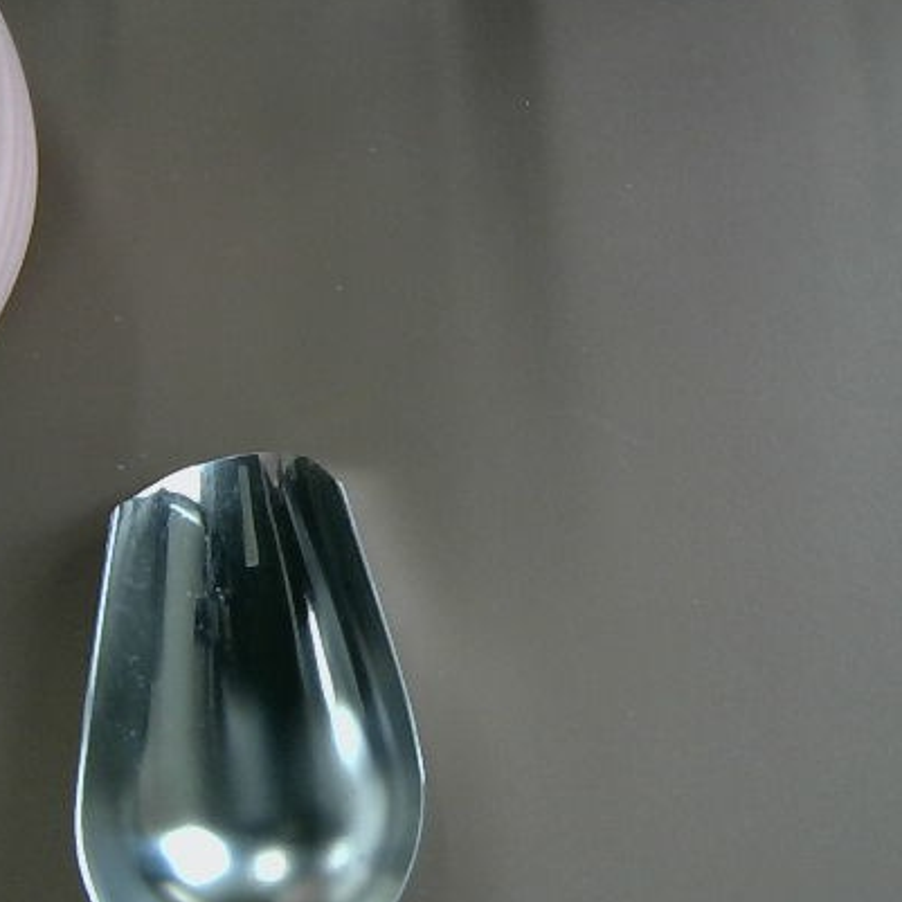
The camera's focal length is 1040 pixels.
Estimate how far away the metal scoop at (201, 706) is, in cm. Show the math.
True size ~ 9.2 cm
Edge pixels: (86, 706), (408, 706)
Apparent size = 408 - 86 = 322 px
Distance = focal length * true size / apparent size = 1040 * 9.2 / 322 = 29.7 cm
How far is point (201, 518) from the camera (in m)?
0.314
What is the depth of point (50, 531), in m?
0.328
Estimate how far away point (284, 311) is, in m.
0.329
